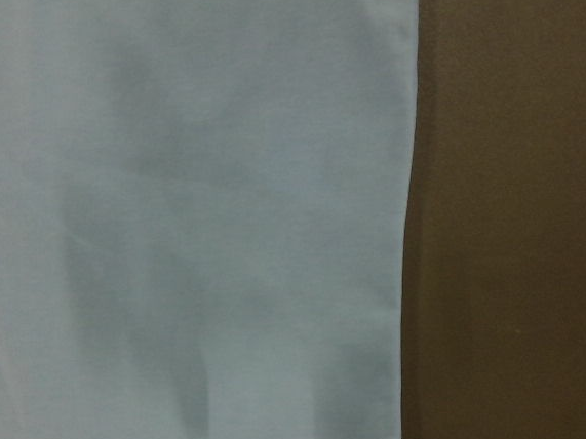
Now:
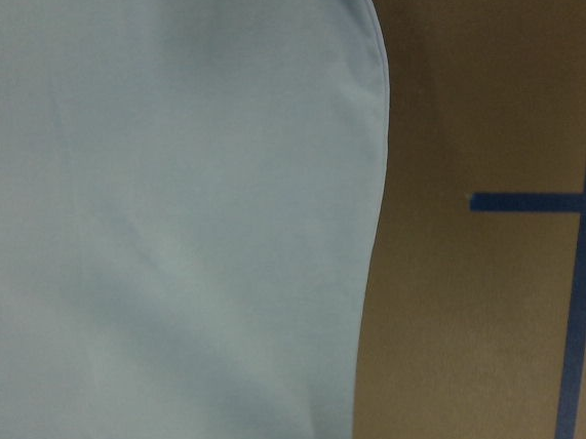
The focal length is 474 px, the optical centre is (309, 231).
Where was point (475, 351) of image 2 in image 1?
out of view
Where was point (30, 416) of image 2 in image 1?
out of view
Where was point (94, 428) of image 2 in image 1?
out of view
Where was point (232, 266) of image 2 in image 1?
out of view
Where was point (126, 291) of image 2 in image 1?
out of view
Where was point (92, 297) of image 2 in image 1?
out of view
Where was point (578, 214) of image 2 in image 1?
out of view
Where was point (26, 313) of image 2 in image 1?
out of view
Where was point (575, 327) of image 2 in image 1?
out of view
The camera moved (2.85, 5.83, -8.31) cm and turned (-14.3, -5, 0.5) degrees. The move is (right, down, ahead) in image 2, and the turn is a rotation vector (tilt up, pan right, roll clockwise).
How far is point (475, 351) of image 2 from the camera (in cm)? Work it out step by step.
In image 1: out of view, so can't triangulate
Estimated depth ≈ 26.3 cm
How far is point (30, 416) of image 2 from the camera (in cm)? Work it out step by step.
In image 1: out of view, so can't triangulate
Estimated depth ≈ 28.0 cm
